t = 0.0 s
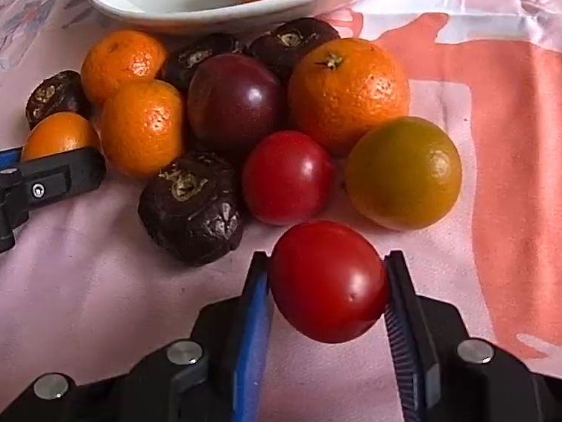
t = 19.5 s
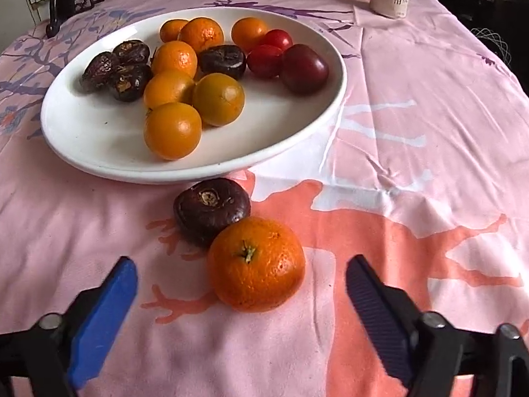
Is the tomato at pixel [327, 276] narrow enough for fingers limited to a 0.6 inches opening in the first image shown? no
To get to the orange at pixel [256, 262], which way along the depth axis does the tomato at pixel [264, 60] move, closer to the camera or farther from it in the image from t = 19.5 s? closer
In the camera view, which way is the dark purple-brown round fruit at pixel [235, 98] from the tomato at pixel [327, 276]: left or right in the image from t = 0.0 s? left
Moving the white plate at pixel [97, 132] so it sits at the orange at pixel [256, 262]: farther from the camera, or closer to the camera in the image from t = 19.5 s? closer
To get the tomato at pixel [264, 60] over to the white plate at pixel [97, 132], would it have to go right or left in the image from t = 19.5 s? left
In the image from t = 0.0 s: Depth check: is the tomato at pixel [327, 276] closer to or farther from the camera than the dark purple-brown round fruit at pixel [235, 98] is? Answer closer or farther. closer
